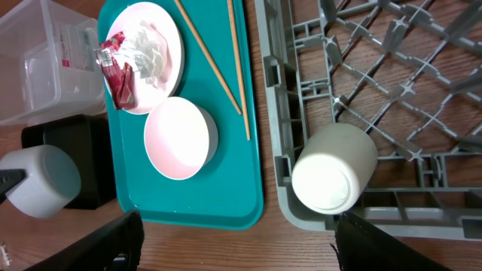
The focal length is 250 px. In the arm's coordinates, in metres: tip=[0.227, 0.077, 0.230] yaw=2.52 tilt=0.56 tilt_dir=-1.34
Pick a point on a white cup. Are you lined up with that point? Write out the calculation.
White cup: at (335, 165)
Going straight down, the gripper lands at: (302, 166)
Offset right in the image ≈ 0.026 m
Offset up in the image ≈ 0.003 m
Image right, in the arm's axes = (cos(yaw), sin(yaw)) = (cos(2.52), sin(2.52)) = (-0.813, 0.582)
Image up, in the arm's axes = (-sin(yaw), cos(yaw)) = (-0.582, -0.813)
Move = offset right * image right + offset up * image up = 0.026 * (-0.813, 0.582) + 0.003 * (-0.582, -0.813) = (-0.023, 0.013) m
Goal = tip + move = (0.227, 0.077) + (-0.023, 0.013) = (0.204, 0.090) m
Length of the move = sqrt((-0.023)^2 + 0.013^2) = 0.026 m
Lined up (within 0.02 m)? 0.026 >= 0.02, so no
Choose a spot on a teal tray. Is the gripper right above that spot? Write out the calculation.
Teal tray: at (213, 200)
Going straight down, the gripper lands at: (302, 166)
Offset right in the image ≈ -0.159 m
Offset up in the image ≈ -0.091 m
Image right, in the arm's axes = (cos(yaw), sin(yaw)) = (cos(2.52), sin(2.52)) = (-0.813, 0.582)
Image up, in the arm's axes = (-sin(yaw), cos(yaw)) = (-0.582, -0.813)
Move = offset right * image right + offset up * image up = -0.159 * (-0.813, 0.582) + (-0.091) * (-0.582, -0.813) = (0.182, -0.019) m
Goal = tip + move = (0.227, 0.077) + (0.182, -0.019) = (0.409, 0.058) m
Length of the move = sqrt(0.182^2 + (-0.019)^2) = 0.183 m
Lined up (within 0.02 m)? 0.183 >= 0.02, so no
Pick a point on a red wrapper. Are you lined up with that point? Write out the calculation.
Red wrapper: at (119, 76)
Going straight down, the gripper lands at: (302, 166)
Offset right in the image ≈ -0.338 m
Offset up in the image ≈ 0.112 m
Image right, in the arm's axes = (cos(yaw), sin(yaw)) = (cos(2.52), sin(2.52)) = (-0.813, 0.582)
Image up, in the arm's axes = (-sin(yaw), cos(yaw)) = (-0.582, -0.813)
Move = offset right * image right + offset up * image up = -0.338 * (-0.813, 0.582) + 0.112 * (-0.582, -0.813) = (0.210, -0.288) m
Goal = tip + move = (0.227, 0.077) + (0.210, -0.288) = (0.437, -0.211) m
Length of the move = sqrt(0.210^2 + (-0.288)^2) = 0.356 m
Lined up (within 0.02 m)? 0.356 >= 0.02, so no
